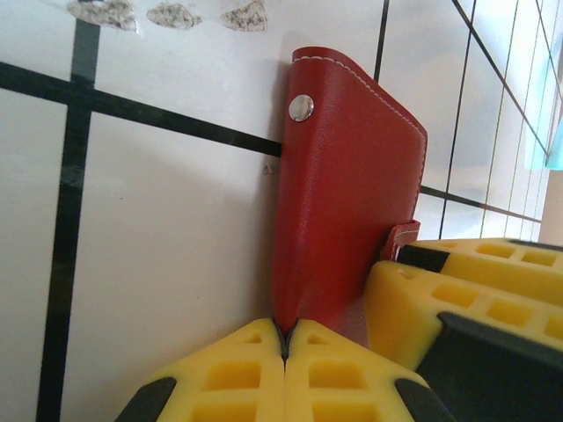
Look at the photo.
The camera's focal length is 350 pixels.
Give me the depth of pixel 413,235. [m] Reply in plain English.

Along the camera's viewing axis, pixel 413,235 is 0.139 m out.

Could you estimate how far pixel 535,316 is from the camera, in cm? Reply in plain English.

Pixel 535,316 lies at roughly 7.8 cm from the camera.

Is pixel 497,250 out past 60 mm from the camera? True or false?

true

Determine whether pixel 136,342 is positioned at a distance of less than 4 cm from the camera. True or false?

false

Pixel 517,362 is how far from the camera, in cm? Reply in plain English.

The range from the camera to pixel 517,362 is 6.7 cm.

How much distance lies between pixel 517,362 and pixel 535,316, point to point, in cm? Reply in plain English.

The real-world distance between pixel 517,362 and pixel 535,316 is approximately 1.8 cm.

